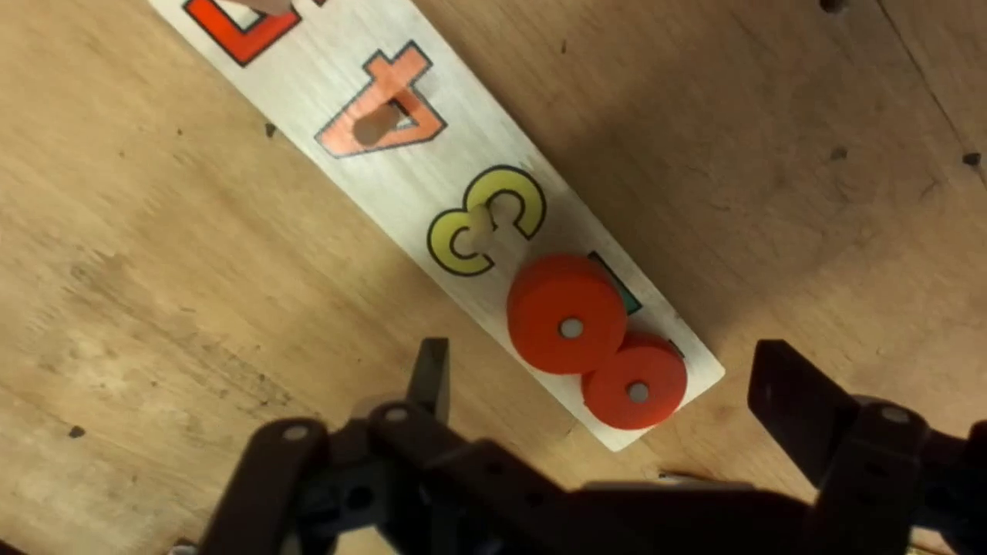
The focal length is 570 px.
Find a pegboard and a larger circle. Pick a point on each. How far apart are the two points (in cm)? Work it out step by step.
Pegboard: pixel (409, 181), depth: about 18.0 cm
Larger circle: pixel (567, 316), depth: about 16.7 cm
Offset in the image plane: about 6.4 cm
Depth offset = 18.0 - 16.7 = 1.3 cm
Distance = sqrt(offset in the image plane^2 + depth offset^2) = sqrt(6.4^2 + 1.3^2) = 6.5 cm
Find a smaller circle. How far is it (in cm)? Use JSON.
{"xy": [636, 385], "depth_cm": 19.0}
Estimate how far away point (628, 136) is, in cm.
18.3
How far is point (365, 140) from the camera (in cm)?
17.3
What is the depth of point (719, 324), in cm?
21.0
